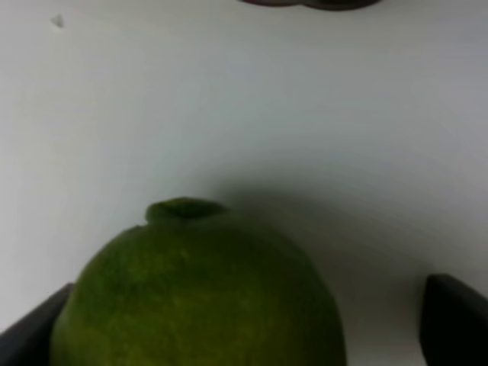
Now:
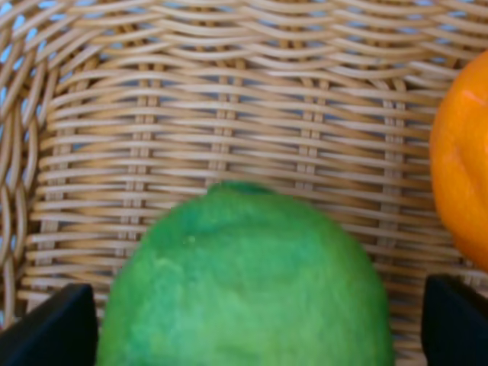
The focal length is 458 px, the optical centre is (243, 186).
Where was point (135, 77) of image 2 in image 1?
out of view
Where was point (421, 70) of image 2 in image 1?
out of view
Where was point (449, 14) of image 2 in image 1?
out of view
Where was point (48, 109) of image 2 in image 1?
out of view
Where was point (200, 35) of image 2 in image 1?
out of view
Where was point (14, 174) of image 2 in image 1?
out of view
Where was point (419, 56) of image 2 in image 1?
out of view
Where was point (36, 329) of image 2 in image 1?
on the gripper
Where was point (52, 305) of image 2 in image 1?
on the gripper
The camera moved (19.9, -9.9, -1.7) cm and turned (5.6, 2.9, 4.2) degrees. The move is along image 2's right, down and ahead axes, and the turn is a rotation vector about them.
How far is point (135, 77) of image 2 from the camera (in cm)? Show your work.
In image 1: out of view, so can't triangulate
Estimated depth ~ 17.2 cm
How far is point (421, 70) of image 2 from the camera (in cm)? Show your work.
In image 1: out of view, so can't triangulate
Estimated depth ~ 16.8 cm
